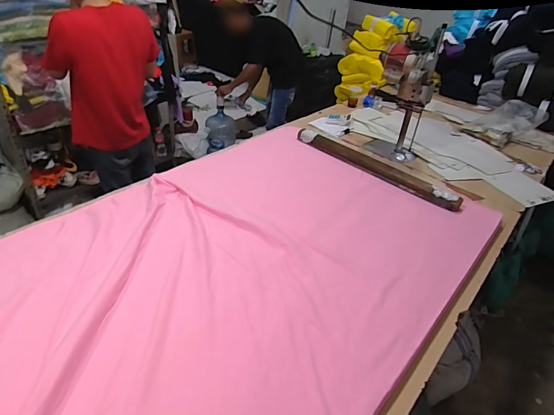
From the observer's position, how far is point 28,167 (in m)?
2.177

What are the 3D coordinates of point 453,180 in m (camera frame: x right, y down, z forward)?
(0.832, -0.127, 1.675)

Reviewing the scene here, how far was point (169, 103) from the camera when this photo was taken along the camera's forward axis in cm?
256.1

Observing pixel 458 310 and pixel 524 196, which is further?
pixel 524 196

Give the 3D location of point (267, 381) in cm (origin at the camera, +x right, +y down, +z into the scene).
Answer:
(-2.1, 39.0, 79.8)

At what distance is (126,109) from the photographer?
5.054ft

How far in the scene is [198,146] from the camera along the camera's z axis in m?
2.874

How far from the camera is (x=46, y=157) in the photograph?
2242 mm

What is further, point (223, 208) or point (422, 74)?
point (422, 74)

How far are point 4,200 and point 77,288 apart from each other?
1.488 meters

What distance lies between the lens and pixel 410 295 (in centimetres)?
103.4

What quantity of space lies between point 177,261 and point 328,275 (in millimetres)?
453

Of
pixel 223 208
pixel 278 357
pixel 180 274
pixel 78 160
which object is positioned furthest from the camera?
pixel 78 160

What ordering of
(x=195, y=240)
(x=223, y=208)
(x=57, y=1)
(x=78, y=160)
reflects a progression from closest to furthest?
(x=195, y=240) → (x=223, y=208) → (x=57, y=1) → (x=78, y=160)

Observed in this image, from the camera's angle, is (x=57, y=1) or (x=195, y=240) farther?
(x=57, y=1)

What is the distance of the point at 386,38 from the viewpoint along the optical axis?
7.961ft

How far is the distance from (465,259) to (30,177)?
2.401 meters

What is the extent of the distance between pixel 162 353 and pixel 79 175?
192.4 cm

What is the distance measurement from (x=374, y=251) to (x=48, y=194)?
2101 mm

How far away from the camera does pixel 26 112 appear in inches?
74.37

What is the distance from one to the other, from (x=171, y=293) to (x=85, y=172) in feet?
5.707

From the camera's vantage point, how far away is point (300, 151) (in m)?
1.666

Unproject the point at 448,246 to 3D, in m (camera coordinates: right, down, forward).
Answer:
(0.600, 0.136, 1.244)
